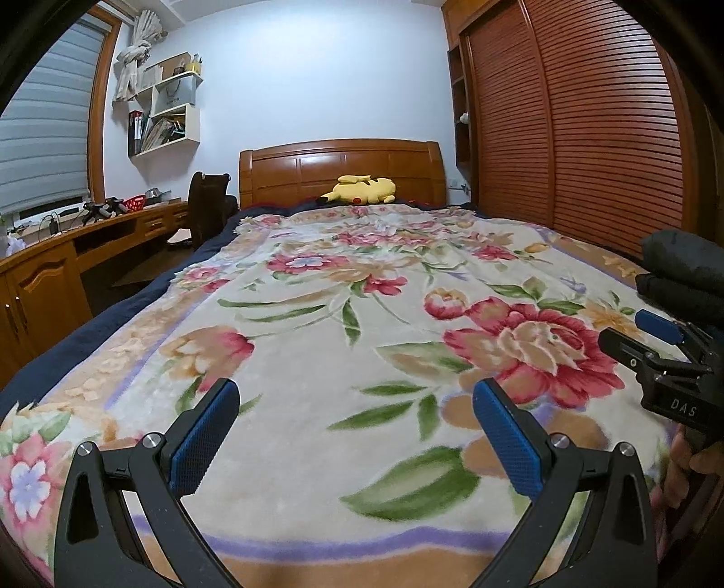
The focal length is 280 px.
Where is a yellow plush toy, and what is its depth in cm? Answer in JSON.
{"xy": [360, 190], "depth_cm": 150.6}
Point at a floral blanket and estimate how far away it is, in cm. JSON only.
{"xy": [317, 317], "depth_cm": 39.8}
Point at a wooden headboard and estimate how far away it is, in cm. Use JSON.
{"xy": [340, 168], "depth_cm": 160.5}
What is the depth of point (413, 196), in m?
1.713
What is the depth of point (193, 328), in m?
0.371
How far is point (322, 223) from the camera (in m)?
1.258
